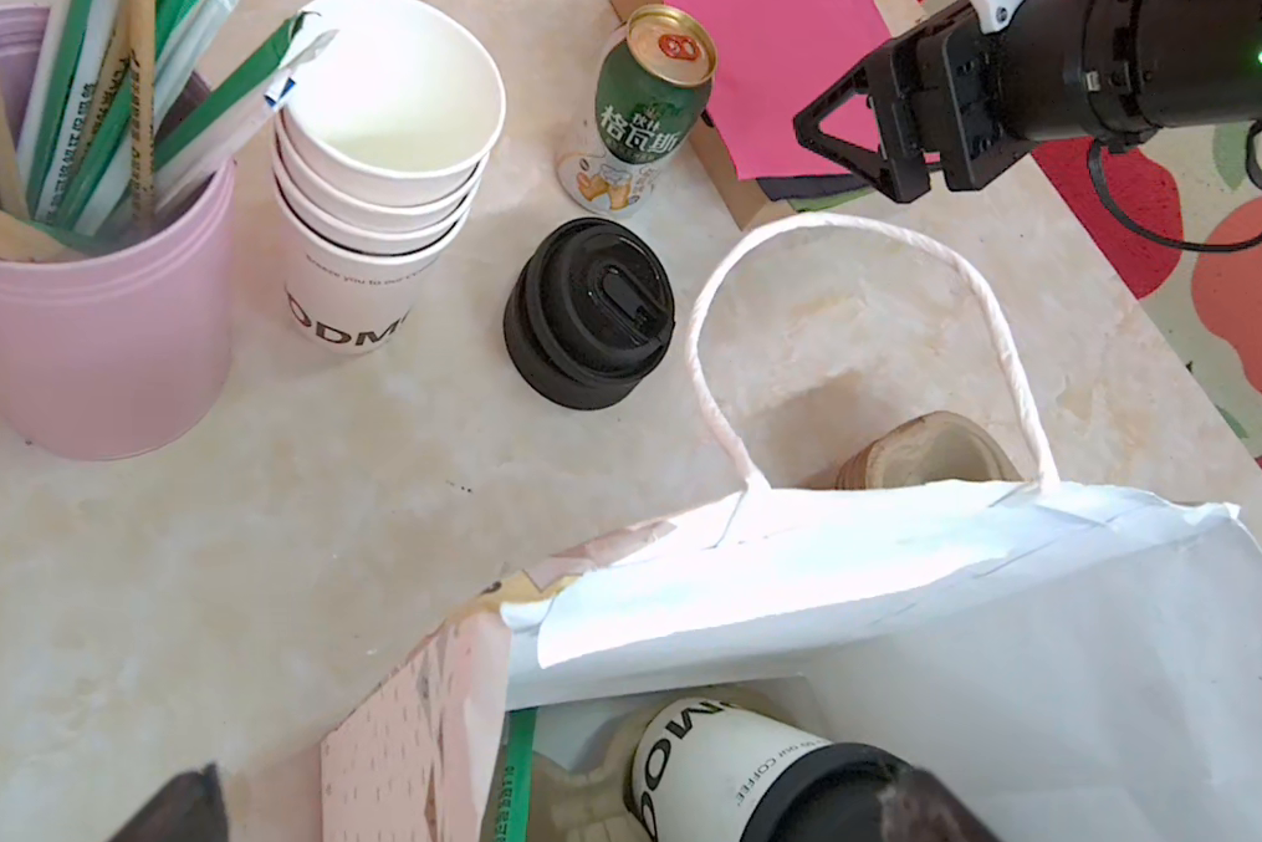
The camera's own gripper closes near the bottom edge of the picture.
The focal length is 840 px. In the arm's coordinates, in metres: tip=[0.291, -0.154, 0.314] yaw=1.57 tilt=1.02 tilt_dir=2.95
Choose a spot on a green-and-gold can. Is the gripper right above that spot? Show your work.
Green-and-gold can: at (659, 65)
Going straight down, the gripper lands at: (441, 830)
Error right in the picture: about 0.122 m
Error up in the picture: about 0.338 m
Picture right, in the arm's axes = (cos(yaw), sin(yaw)) = (cos(1.57), sin(1.57)) = (0.001, 1.000)
Picture up, in the arm's axes = (-sin(yaw), cos(yaw)) = (-1.000, 0.001)
Move = error right * picture right + error up * picture up = 0.122 * (0.001, 1.000) + 0.338 * (-1.000, 0.001) = (-0.338, 0.122) m
New position = tip + move = (0.291, -0.154) + (-0.338, 0.122) = (-0.047, -0.032) m
Length of the move = sqrt((-0.338)^2 + 0.122^2) = 0.359 m
Lined up (within 0.02 m)? 0.359 >= 0.02, so no
